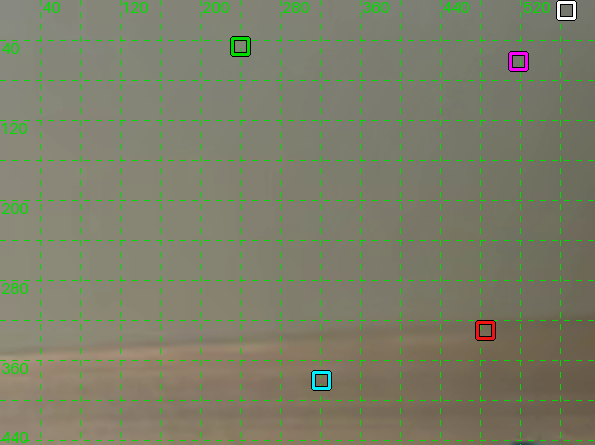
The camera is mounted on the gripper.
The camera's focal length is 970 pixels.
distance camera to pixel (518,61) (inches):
22
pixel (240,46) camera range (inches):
22
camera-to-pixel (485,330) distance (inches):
24
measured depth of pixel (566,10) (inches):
22
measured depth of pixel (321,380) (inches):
22
